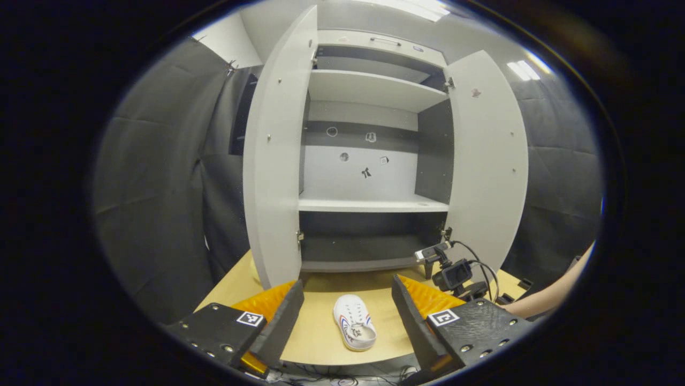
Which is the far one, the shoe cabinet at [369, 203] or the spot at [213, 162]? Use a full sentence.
Measured from the camera, the farther of the shoe cabinet at [369, 203] and the spot at [213, 162] is the spot at [213, 162].

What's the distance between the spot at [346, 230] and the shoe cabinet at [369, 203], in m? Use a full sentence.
Between the spot at [346, 230] and the shoe cabinet at [369, 203], the distance is 0.266 m.

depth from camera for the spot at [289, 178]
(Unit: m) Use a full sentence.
Along the camera's viewing axis, the spot at [289, 178] is 0.329 m out.

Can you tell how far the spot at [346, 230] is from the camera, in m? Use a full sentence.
The camera sees the spot at [346, 230] at a depth of 0.716 m.

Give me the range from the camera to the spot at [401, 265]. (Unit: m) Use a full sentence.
The image puts the spot at [401, 265] at a depth of 0.469 m.

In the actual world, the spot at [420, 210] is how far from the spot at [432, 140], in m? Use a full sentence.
The direct distance between the spot at [420, 210] and the spot at [432, 140] works out to 0.347 m.

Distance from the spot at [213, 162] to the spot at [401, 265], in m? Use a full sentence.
The 3D distance between the spot at [401, 265] and the spot at [213, 162] comes to 0.888 m.

